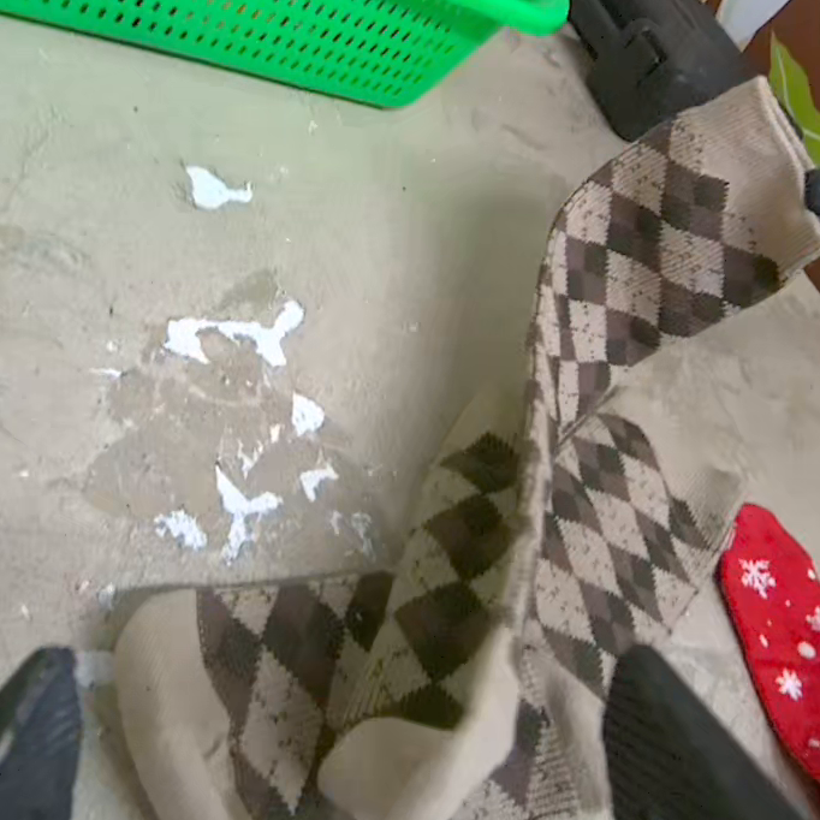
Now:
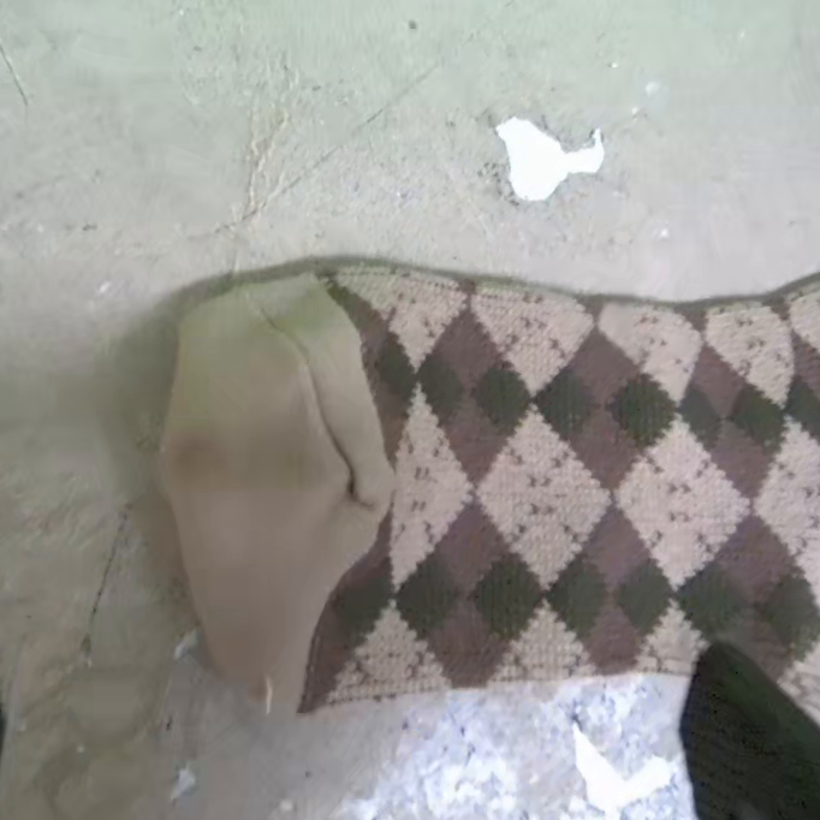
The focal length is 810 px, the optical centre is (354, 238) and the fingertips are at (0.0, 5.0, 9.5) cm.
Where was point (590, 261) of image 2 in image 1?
[240, 243]
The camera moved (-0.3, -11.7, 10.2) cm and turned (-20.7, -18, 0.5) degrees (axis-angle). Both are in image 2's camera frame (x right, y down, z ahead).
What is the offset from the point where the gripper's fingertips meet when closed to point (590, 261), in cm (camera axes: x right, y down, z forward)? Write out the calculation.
In image 1: (240, 243)
Lens distortion: small
Corrected for the turn = (240, 243) rotated by (20.7, 18, -0.5) degrees = (499, -66)
Shift in y = -66 - 261 = -327 px
Pixels from centre = -66 - 238 = -304 px
Depth = (focal length * move down - pixels from centre * move ahead) / shift = (810 * (-11.7) - (-304) * 10.2) / (-327) = (-9477 - (-3100.8)) / (-327) = -6376.2 / (-327) = 19.5 cm
Right of the camera = (x - centre x) * depth / focal length = (590 - 354) * 19.5 / 810 = 5.7 cm
Down from the camera = (y - centre y) * depth / focal length = (261 - 238) * 19.5 / 810 = 0.6 cm
From the fingertips = (right, down, depth) - fingertips = (5.7, 0.6, 19.5) - (0.0, 5.0, 9.5) = (5.7, -4.4, 10.0) cm
Between the fingers? no
